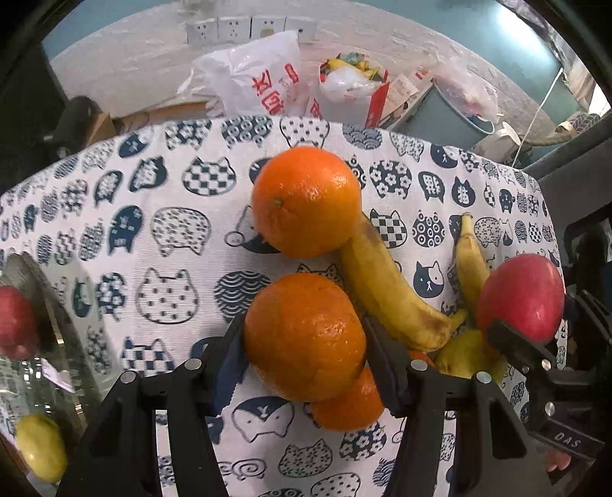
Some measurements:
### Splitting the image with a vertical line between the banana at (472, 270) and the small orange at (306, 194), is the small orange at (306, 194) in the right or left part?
left

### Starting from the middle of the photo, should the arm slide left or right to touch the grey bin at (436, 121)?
right

